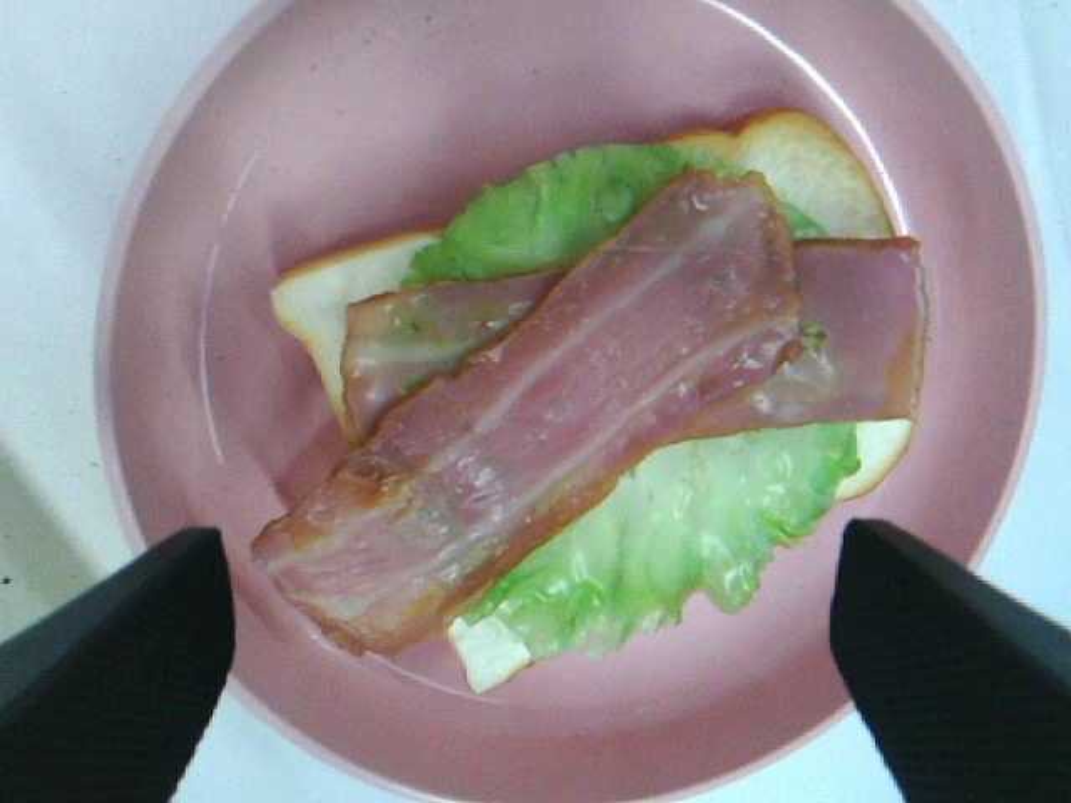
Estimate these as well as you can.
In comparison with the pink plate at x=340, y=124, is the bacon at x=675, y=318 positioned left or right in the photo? right
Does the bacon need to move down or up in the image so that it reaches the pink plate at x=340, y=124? up
